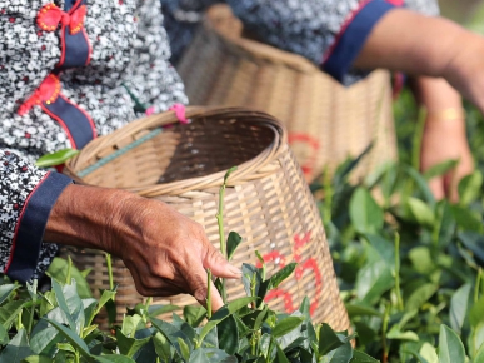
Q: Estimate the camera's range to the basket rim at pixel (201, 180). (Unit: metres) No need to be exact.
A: About 1.4 m.
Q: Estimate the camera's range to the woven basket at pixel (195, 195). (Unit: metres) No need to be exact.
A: About 1.4 m.
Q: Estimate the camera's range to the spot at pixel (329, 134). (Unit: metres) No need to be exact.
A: About 2.1 m.
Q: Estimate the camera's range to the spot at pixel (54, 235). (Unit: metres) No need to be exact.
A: About 1.5 m.
